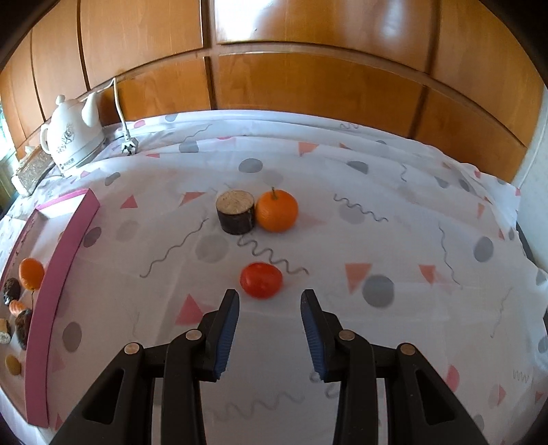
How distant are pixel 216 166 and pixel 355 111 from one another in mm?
262

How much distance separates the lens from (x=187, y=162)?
0.26 metres

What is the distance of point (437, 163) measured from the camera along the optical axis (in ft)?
0.94

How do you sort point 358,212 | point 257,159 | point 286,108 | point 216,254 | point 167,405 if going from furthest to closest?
point 286,108, point 257,159, point 358,212, point 216,254, point 167,405

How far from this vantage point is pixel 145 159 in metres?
0.26

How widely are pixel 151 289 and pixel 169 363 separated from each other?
0.379 feet

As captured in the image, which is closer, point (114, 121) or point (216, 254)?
point (216, 254)

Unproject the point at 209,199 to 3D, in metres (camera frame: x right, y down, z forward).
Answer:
(-0.066, -0.043, 0.224)

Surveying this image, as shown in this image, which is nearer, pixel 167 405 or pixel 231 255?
pixel 167 405

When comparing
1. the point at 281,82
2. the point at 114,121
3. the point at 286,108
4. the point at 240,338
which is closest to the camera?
the point at 240,338

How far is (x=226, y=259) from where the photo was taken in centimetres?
17.8

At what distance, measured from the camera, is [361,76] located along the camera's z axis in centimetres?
24.9

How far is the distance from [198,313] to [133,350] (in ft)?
0.28

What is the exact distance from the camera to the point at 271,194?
0.18m

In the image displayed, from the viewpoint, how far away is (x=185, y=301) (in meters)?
0.15

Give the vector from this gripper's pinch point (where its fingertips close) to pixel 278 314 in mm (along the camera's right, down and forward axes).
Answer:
(6, 19, 19)

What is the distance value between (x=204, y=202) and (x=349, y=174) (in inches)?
6.97

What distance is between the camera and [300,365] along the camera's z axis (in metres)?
0.12

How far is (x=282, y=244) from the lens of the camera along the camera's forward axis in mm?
190

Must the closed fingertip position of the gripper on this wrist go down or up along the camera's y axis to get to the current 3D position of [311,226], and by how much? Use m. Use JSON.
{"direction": "up", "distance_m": 0.049}

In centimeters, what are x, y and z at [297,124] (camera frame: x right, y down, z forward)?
(4.7, -19.6, 32.1)

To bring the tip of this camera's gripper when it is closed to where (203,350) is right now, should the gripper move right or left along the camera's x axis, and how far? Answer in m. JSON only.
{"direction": "left", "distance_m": 0.027}

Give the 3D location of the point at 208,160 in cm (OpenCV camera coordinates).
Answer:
(-8.1, -10.5, 26.2)

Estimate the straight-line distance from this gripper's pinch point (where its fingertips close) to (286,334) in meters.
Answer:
0.03

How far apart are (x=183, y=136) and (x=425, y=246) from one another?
1.316 feet

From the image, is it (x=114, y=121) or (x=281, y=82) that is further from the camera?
(x=114, y=121)
